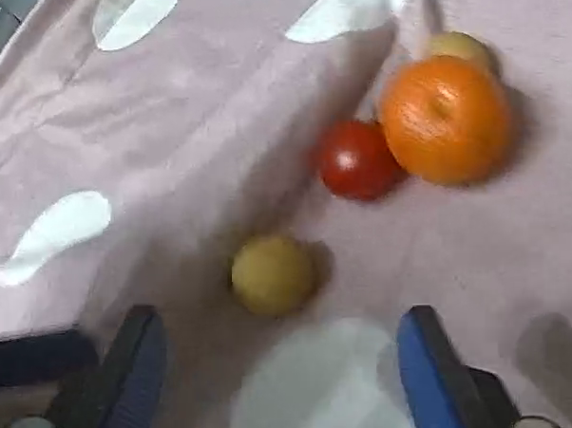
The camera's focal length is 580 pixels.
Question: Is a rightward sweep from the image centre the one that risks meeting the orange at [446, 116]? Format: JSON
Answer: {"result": "yes"}

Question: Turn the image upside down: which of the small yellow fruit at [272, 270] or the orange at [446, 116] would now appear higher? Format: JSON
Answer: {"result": "the small yellow fruit"}

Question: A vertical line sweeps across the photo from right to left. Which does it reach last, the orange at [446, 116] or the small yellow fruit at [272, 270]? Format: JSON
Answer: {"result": "the small yellow fruit"}

